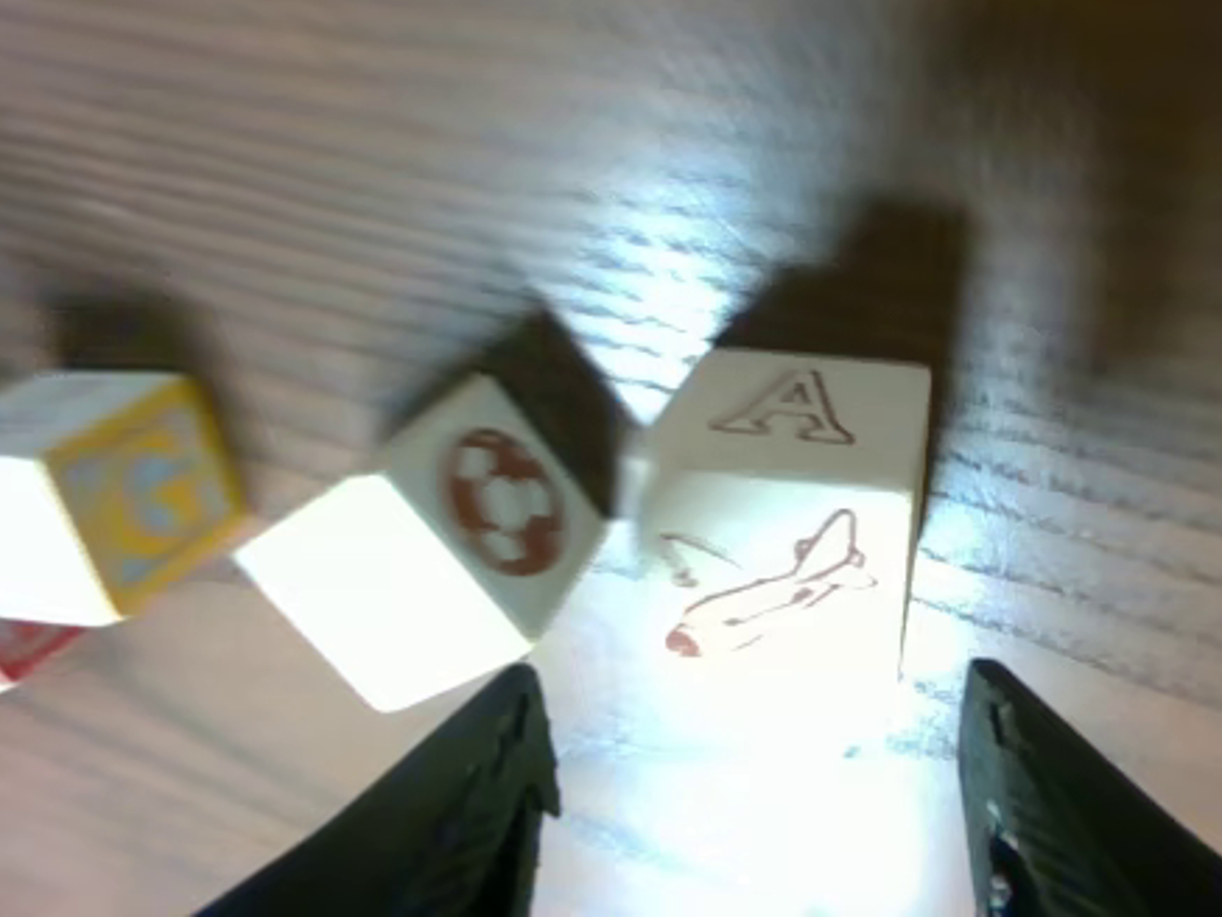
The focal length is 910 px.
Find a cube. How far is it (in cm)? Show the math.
Position in the image: (789, 431)
Edge pixels: (760, 700), (792, 355)
Apparent size = √((792 - 760)² + (700 - 355)²) = 346 px
Real size ≈ 4.2 cm
Depth = focal length × real size / apparent size = 910 × 4.2 / 346 = 11.0 cm
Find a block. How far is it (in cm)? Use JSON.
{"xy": [57, 493], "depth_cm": 12.7}
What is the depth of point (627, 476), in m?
0.135
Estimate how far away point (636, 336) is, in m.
0.125
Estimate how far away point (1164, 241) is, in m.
0.102
